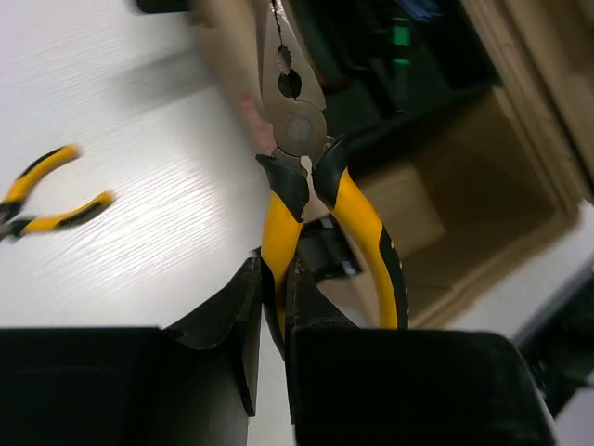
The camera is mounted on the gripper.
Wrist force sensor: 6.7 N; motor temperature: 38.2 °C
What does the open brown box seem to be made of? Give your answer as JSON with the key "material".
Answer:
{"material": "cardboard"}
Out of the point at (119, 62) and the point at (372, 110), which is closer in?
Answer:
point at (372, 110)
Distance from camera to the point at (62, 293): does it exceed 18 inches?
Answer:
No.
Give the 3D distance separating the big pliers located at (299, 121) and the point at (89, 250). Answer in inches. Just the number.
Answer:
12.9
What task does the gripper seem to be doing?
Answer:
picking up or moving pliers
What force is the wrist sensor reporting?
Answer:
6.7 N
checking depth order, the point at (89, 250) or the big pliers located at (299, 121) nearer the camera?
Answer:
big pliers located at (299, 121)
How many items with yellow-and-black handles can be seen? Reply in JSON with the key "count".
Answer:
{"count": 2}
